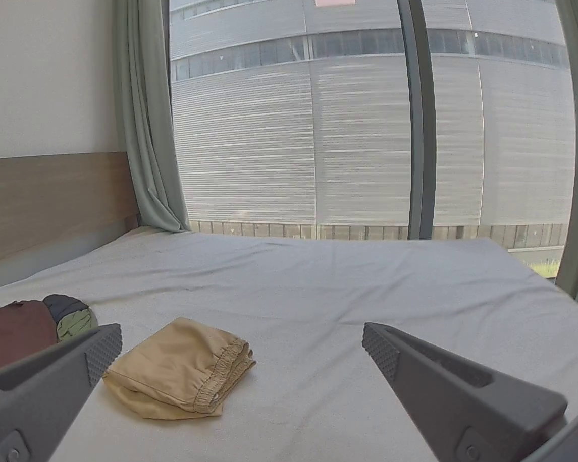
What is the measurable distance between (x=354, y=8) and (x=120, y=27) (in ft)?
4.44

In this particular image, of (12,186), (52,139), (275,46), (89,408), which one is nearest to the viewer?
(89,408)

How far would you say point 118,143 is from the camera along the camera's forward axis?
50.96 inches

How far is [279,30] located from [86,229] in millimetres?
1490

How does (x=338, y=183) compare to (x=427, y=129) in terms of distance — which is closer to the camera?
(x=427, y=129)

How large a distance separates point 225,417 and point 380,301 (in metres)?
0.53

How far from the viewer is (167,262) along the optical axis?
1.00m

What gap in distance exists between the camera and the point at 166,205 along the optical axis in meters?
1.38

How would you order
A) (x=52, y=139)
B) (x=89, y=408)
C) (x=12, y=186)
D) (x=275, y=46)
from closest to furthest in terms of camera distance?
(x=89, y=408)
(x=12, y=186)
(x=52, y=139)
(x=275, y=46)

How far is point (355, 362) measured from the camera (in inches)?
21.02

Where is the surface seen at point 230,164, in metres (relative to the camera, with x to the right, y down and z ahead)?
(-0.318, -0.370, 1.403)

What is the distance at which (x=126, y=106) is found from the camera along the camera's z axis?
1171mm

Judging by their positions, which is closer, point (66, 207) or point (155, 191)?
point (66, 207)

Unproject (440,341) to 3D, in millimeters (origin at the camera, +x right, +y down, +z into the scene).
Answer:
(359, 261, 573)

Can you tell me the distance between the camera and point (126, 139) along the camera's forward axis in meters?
1.23

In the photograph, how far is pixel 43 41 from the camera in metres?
0.68

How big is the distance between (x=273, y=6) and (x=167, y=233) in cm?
142.8

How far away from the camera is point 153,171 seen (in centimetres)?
130.8

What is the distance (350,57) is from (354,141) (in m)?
0.45

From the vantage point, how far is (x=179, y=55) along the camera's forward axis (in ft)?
4.15

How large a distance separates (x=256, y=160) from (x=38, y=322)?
1.20 m

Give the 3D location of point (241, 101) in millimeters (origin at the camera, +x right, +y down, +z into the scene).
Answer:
(-244, -705, 1309)

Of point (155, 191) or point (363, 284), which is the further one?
point (155, 191)
